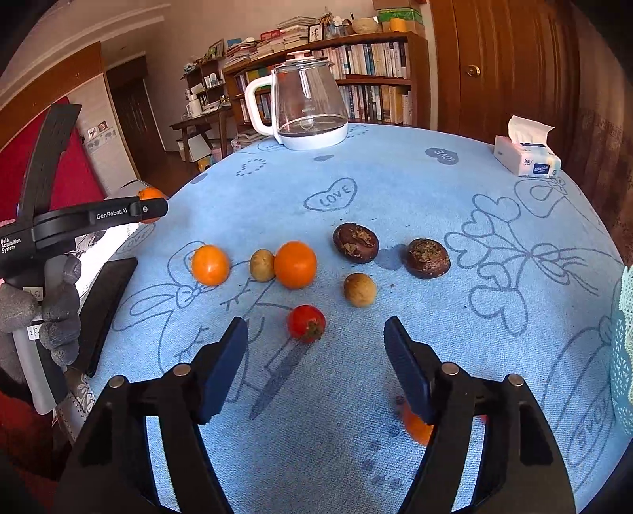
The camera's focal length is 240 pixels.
For my lab report, what is the width of the red tomato at 306,322 (metres)?
=> 0.026
